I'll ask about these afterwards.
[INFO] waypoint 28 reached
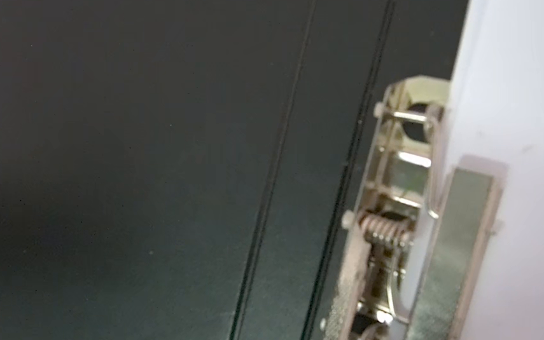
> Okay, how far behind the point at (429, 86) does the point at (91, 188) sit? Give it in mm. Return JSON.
{"value_mm": 47}
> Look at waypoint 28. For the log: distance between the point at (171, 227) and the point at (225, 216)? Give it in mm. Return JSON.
{"value_mm": 18}
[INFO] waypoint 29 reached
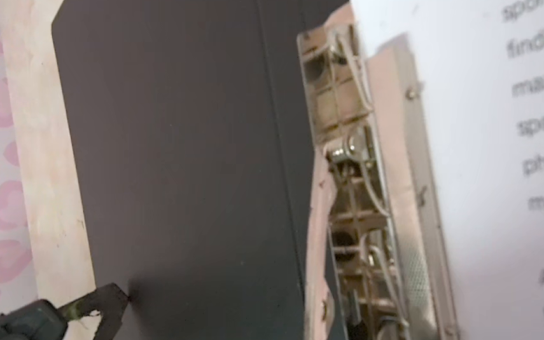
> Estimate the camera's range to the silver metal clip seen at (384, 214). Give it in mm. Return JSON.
{"value_mm": 101}
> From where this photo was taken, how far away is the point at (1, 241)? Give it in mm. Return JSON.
{"value_mm": 577}
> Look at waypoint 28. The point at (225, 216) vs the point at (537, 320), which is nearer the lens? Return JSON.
{"value": "point at (537, 320)"}
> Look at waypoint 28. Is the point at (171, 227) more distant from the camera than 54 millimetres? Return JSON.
{"value": true}
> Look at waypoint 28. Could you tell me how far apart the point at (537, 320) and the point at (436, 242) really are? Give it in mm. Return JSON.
{"value_mm": 24}
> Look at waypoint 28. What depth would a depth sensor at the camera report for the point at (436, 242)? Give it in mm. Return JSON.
{"value_mm": 87}
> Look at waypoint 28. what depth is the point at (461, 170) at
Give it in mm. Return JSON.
{"value_mm": 86}
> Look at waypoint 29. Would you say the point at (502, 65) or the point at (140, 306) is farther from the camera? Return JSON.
{"value": "point at (140, 306)"}
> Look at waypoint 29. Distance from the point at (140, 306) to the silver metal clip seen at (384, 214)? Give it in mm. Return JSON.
{"value_mm": 192}
